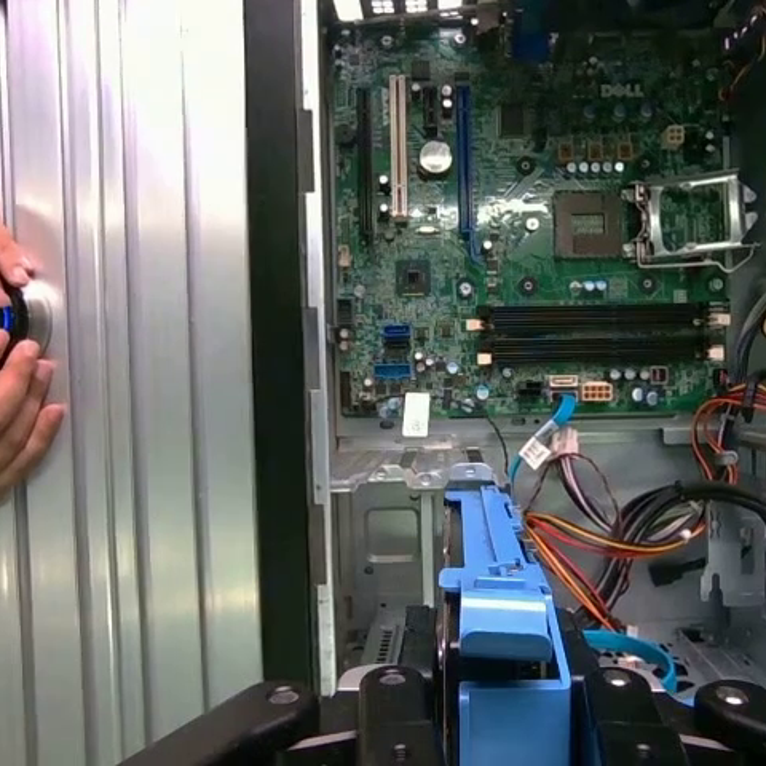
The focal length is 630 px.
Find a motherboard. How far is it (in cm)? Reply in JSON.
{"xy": [497, 288], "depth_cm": 39.2}
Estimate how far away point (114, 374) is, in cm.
41.0
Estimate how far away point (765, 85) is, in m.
0.354
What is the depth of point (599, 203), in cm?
39.1
